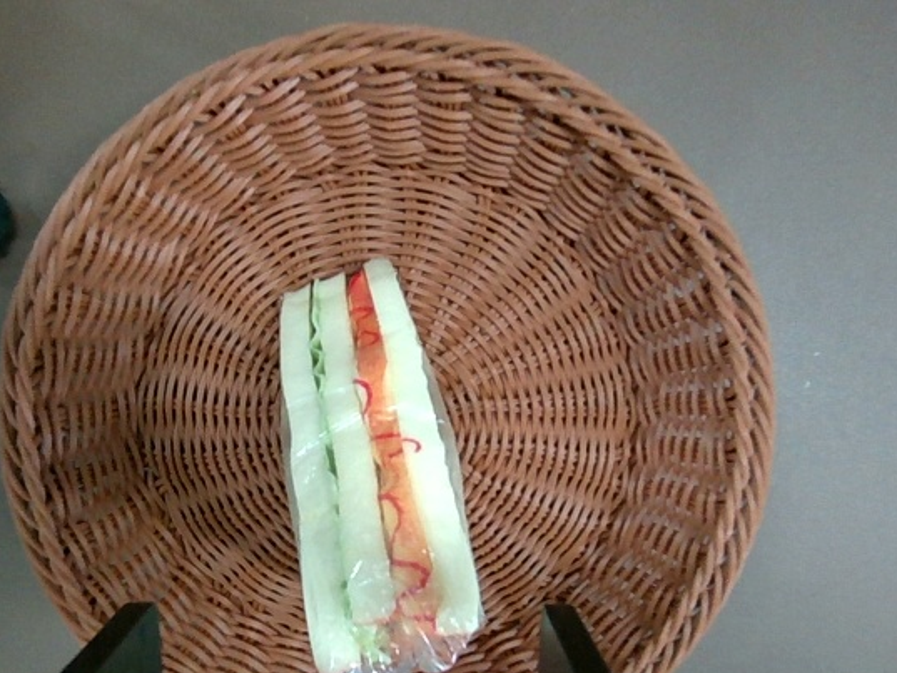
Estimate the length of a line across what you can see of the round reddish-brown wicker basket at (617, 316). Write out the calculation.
Real size ~ 29.0 cm
Opposite edges: (63, 612), (707, 196)
Apparent size = sqrt((707 - 63)**2 + (612 - 196)**2) = 767 px
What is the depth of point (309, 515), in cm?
20.0
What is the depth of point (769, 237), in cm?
28.5
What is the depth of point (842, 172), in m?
0.281
